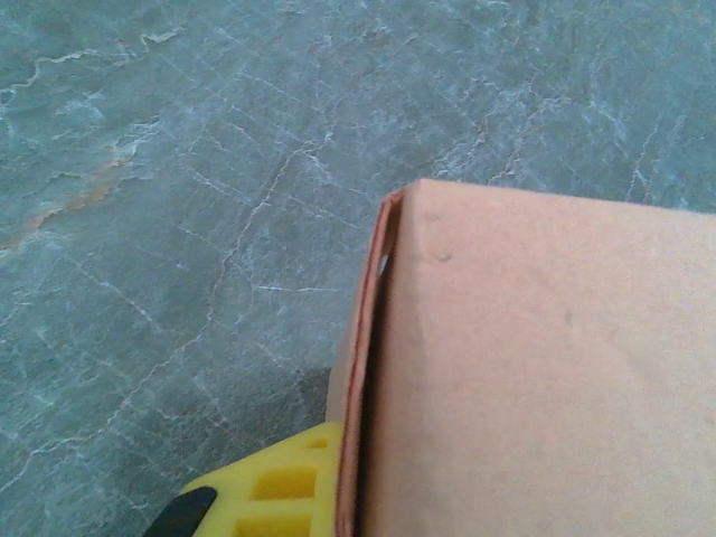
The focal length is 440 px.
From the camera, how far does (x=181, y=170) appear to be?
0.472 feet

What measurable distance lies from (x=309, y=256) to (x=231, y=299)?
30 mm

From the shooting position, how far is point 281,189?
0.154 meters

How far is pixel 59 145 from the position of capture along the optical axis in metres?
0.133

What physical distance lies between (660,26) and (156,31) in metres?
0.321

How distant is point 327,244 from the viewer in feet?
0.503

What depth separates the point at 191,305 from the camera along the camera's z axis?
13.1 cm

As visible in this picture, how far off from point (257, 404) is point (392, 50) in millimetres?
160

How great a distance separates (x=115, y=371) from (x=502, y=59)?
0.221 metres

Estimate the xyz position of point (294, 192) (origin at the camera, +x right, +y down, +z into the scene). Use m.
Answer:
(-0.020, -0.027, 0.156)

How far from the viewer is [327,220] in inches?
6.16

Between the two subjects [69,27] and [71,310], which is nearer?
[71,310]

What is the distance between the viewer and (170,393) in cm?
12.1

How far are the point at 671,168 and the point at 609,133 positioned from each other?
0.045m

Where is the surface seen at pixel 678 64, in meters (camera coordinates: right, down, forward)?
(0.214, -0.134, 0.286)

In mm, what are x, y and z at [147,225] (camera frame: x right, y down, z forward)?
(-63, -14, 134)

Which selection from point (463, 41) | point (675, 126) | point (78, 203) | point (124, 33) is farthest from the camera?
point (675, 126)

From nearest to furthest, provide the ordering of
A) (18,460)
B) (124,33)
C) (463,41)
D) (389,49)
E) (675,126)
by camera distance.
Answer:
(18,460) < (124,33) < (389,49) < (463,41) < (675,126)

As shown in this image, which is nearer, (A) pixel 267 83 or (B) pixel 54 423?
(B) pixel 54 423

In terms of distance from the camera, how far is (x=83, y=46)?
14.6cm

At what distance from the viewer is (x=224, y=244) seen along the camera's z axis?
14.1 centimetres

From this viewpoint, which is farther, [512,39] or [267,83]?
[512,39]

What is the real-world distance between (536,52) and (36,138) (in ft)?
0.766
